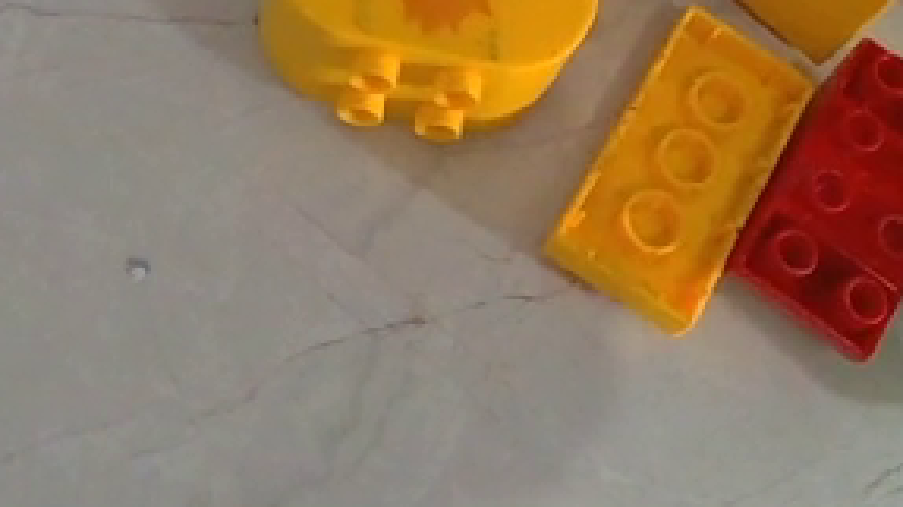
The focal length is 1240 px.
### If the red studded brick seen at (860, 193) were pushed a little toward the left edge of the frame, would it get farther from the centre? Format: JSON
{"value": "no"}

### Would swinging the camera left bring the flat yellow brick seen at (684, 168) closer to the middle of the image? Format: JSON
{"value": "no"}

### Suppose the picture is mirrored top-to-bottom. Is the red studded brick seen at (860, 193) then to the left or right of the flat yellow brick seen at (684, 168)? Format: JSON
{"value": "right"}

